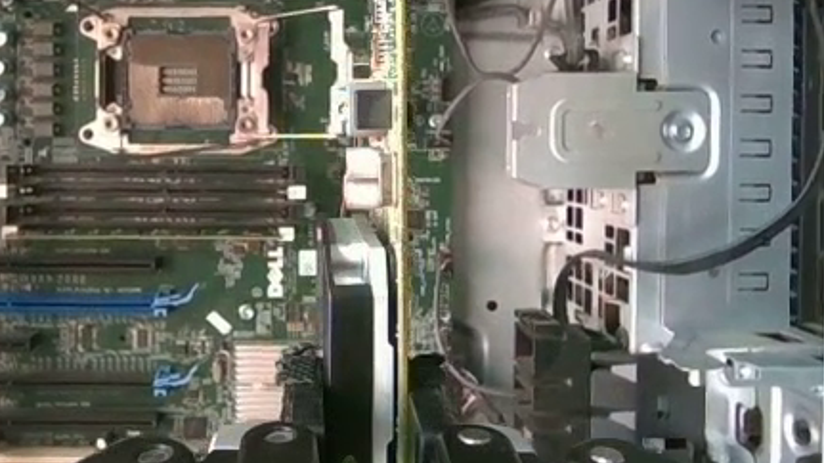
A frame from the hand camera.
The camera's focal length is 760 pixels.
Input: Does the processor socket near (180, 69) measure wider than 40 mm across? Yes or no?
Output: yes
Input: I'd like the distance from the camera to the motherboard. I need it in mm.
Output: 392 mm
